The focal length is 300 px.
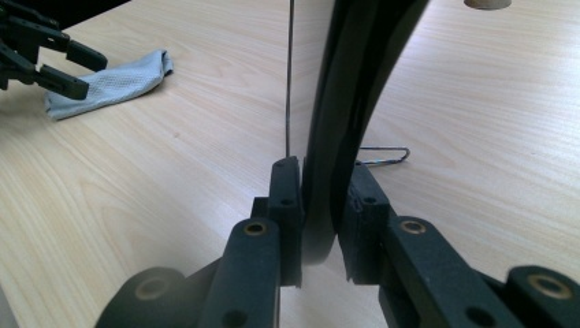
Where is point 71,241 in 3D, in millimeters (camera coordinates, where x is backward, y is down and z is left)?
(-203, 53, 150)

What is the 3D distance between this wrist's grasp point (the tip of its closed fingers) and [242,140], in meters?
0.147

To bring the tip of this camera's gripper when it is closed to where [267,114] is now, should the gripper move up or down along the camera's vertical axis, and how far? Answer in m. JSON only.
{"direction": "up", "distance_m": 0.051}

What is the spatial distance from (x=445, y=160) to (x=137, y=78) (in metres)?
0.304

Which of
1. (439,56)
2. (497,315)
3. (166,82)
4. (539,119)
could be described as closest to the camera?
(497,315)

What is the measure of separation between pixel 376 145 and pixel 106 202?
0.208 metres

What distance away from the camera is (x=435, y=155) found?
8.31 inches

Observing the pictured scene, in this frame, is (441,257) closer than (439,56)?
Yes

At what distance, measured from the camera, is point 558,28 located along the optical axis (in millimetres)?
296

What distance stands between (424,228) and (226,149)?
19.4cm

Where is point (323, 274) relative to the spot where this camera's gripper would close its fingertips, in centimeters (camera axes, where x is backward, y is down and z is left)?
(-5.3, 5.5, -1.0)

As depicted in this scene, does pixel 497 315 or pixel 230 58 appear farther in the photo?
pixel 230 58

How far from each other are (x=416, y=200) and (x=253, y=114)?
6.11 inches

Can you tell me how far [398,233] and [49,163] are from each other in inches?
12.15

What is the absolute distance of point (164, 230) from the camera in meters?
0.199

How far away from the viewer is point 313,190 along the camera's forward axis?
0.079m

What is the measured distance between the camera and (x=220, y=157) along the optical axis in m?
0.238

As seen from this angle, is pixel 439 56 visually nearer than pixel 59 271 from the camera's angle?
No

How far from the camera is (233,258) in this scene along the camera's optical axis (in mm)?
61

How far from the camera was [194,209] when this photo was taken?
0.207m

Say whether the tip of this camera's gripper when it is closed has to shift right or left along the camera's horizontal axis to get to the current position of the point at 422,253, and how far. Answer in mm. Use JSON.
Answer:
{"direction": "right", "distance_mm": 19}

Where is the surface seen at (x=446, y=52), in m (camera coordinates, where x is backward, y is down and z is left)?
(-0.295, -0.111, -0.157)

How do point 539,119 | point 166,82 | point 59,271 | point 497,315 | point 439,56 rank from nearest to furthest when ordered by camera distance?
point 497,315 < point 59,271 < point 539,119 < point 439,56 < point 166,82

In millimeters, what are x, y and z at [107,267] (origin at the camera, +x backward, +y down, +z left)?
(-186, 65, 115)

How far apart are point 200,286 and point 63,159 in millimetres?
277

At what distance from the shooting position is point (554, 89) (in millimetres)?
239

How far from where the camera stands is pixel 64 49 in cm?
32.3
